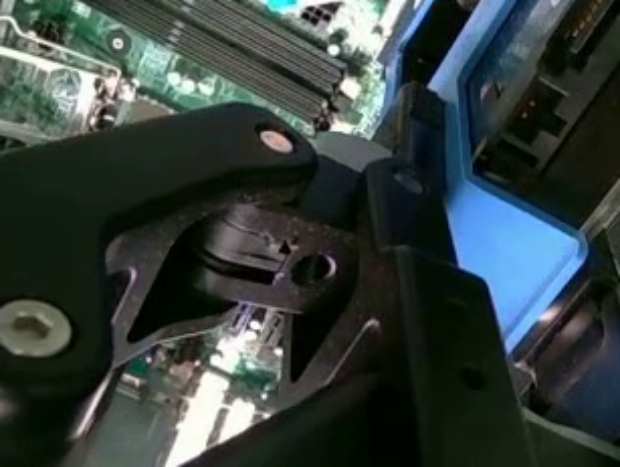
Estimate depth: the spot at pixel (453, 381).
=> Approx. 80 mm.
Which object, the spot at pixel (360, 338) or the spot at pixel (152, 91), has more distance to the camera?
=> The spot at pixel (152, 91).
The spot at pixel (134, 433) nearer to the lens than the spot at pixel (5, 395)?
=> Nope.
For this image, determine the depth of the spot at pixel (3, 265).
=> Approx. 76 mm.
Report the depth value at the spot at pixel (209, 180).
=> Approx. 98 mm.
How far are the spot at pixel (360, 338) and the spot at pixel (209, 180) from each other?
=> Approx. 26 mm.
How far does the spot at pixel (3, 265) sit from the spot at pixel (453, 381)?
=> Approx. 43 mm.
